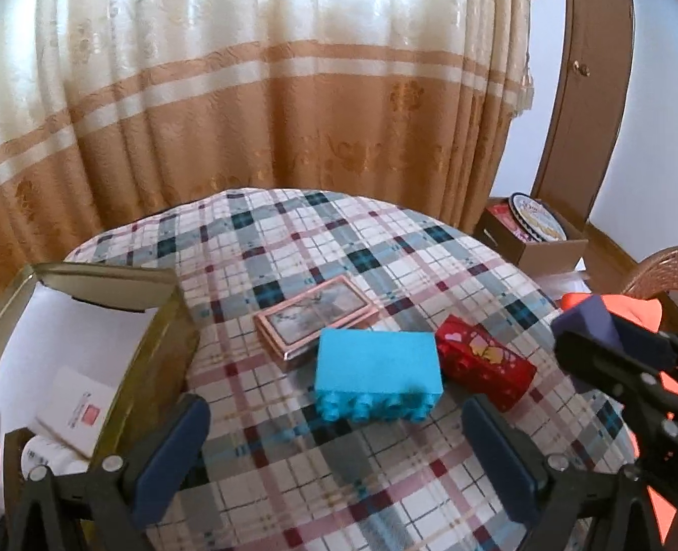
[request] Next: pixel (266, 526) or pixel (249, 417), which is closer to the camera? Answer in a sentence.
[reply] Of pixel (266, 526) and pixel (249, 417), the shallower in depth is pixel (266, 526).
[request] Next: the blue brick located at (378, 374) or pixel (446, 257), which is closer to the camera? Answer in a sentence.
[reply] Of the blue brick located at (378, 374) and pixel (446, 257), the shallower in depth is the blue brick located at (378, 374).
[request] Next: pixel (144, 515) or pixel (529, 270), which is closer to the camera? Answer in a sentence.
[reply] Of pixel (144, 515) and pixel (529, 270), the shallower in depth is pixel (144, 515).
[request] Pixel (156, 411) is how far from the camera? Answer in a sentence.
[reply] From the lens, pixel (156, 411) is about 0.128 metres away.
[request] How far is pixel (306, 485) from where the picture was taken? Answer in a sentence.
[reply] Seen from the camera, pixel (306, 485) lies at a depth of 0.125 metres.
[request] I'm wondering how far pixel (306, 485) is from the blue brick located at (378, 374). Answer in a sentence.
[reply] Going straight from the blue brick located at (378, 374) to pixel (306, 485) covers 0.067 metres.
